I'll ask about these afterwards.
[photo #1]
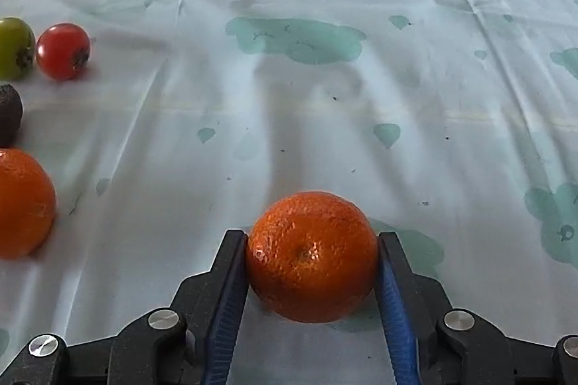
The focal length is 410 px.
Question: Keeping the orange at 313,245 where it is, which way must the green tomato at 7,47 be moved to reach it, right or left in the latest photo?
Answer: Right.

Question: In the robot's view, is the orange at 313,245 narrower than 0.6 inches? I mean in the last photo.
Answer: No.

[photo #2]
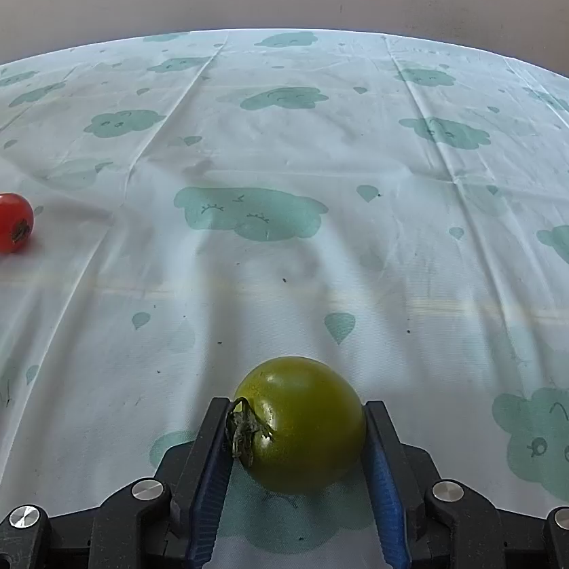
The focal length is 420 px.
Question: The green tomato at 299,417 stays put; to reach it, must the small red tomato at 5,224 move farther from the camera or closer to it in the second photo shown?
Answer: Closer.

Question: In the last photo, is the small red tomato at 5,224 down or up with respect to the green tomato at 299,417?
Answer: Up.

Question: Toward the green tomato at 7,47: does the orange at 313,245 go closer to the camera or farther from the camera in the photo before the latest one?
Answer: Farther.

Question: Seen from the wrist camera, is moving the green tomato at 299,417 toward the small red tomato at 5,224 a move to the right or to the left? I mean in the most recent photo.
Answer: Left.

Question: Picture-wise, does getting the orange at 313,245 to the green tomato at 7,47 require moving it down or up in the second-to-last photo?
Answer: Up.

